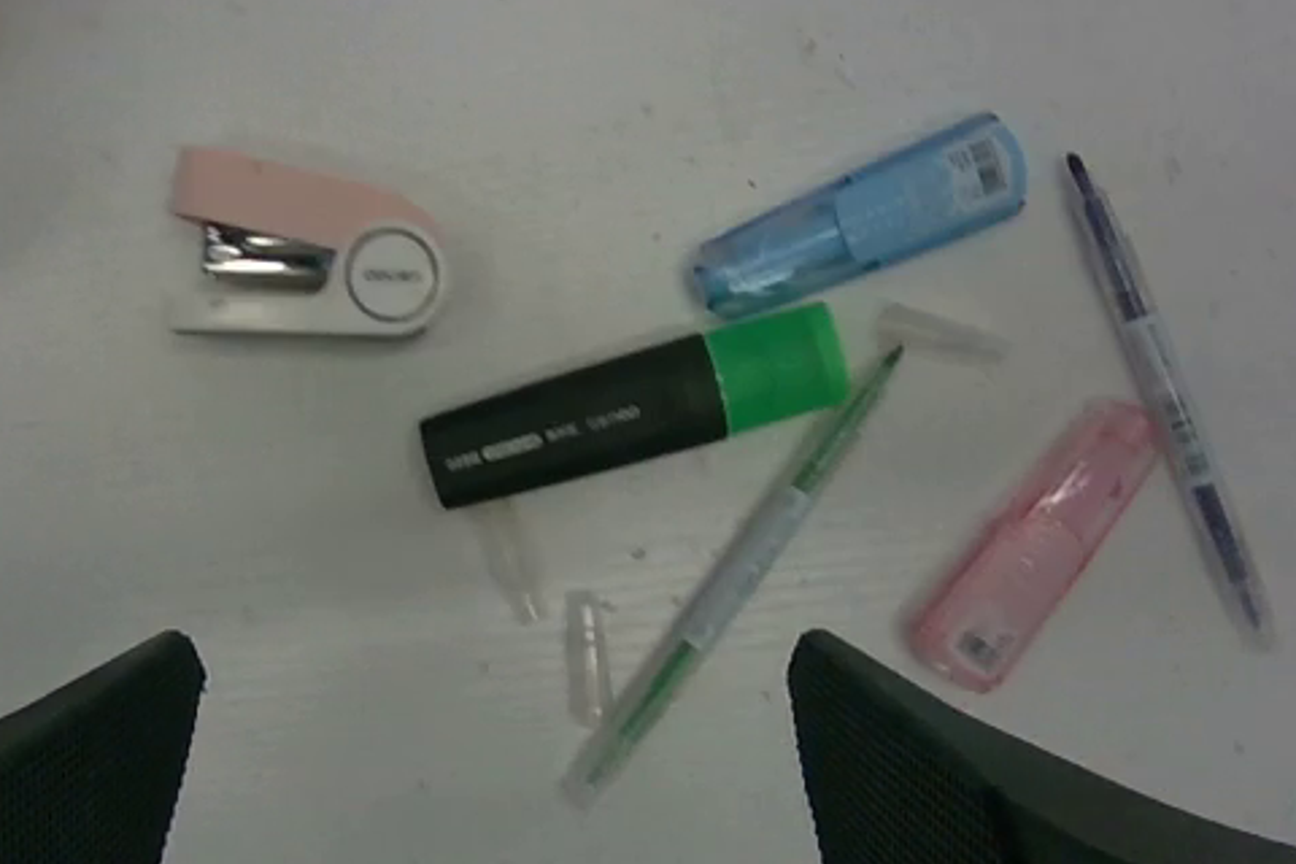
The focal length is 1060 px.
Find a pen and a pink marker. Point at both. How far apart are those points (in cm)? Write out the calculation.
Pen: at (1143, 333), depth ≈ 27.0 cm
Pink marker: at (1003, 589), depth ≈ 27.1 cm
Gap in the image plane ≈ 7.6 cm
Depth gap = 27.1 - 27.0 = 0.1 cm
Straight-line distance = √(gap in the image plane² + depth gap²) = √(7.6² + 0.1²) = 7.6 cm
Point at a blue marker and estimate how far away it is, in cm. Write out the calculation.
Position in the image: (932, 193)
Edge pixels: (699, 295), (1021, 154)
Size in the image = √((1021 - 699)² + (295 - 154)²) = 352 px
Real size ≈ 8.5 cm
Depth = focal length × real size / size in the image = 1060 × 8.5 / 352 = 25.6 cm
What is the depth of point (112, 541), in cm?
26.5
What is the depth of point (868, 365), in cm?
27.2
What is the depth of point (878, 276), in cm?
26.9
